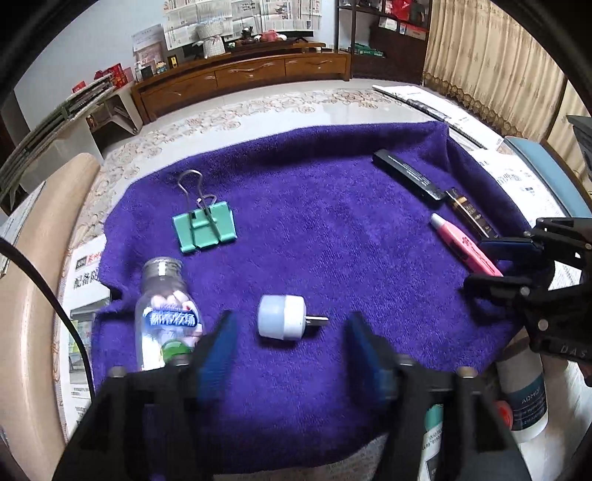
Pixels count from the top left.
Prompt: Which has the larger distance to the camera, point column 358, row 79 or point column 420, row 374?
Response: Point column 358, row 79.

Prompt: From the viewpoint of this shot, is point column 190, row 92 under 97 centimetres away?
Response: No.

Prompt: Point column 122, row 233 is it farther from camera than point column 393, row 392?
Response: Yes.

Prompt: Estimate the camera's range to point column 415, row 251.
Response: 14.6 centimetres.

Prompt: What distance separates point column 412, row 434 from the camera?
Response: 4.0 centimetres.

